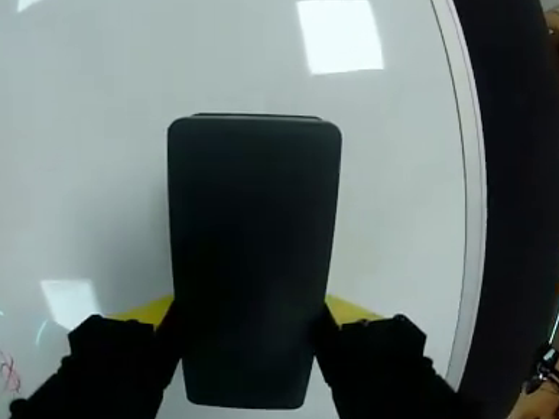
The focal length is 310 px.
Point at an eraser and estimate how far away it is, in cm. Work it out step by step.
Pixel: (252, 257)
Opposite edges: (172, 262), (330, 262)
Size in the image = 330 - 172 = 158 px
True size ≈ 5.1 cm
Distance from the camera = focal length * true size / size in the image = 310 * 5.1 / 158 = 10.0 cm
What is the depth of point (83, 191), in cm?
14.4
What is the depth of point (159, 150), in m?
0.140
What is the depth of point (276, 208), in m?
0.087
